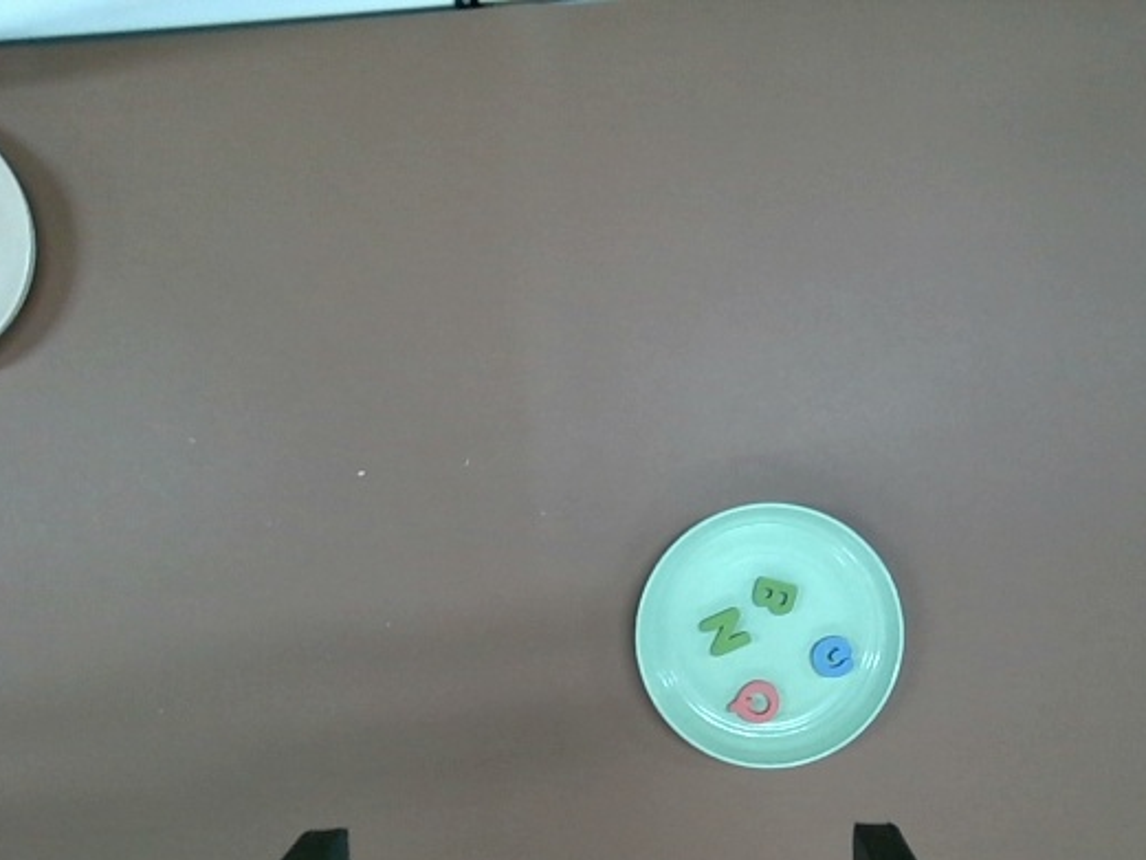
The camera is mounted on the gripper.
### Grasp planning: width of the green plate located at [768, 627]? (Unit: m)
Approximately 0.200 m.

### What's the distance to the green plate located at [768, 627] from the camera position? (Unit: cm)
Approximately 65.1 cm.

